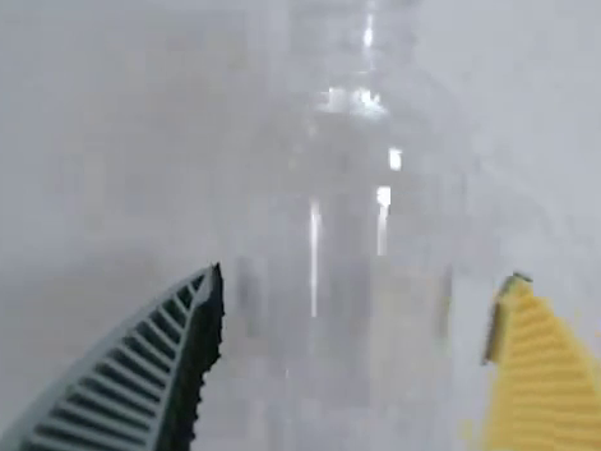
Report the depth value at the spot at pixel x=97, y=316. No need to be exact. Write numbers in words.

Seventeen centimetres

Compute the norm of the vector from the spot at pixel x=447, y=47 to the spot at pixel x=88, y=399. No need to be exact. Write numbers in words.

Eleven centimetres

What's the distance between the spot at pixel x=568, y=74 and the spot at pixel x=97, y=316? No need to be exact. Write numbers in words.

Fourteen centimetres

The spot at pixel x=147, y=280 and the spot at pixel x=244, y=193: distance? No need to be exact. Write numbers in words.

Four centimetres

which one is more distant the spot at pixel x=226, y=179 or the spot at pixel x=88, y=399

The spot at pixel x=226, y=179

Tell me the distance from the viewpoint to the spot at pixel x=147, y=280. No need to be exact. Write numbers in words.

Sixteen centimetres

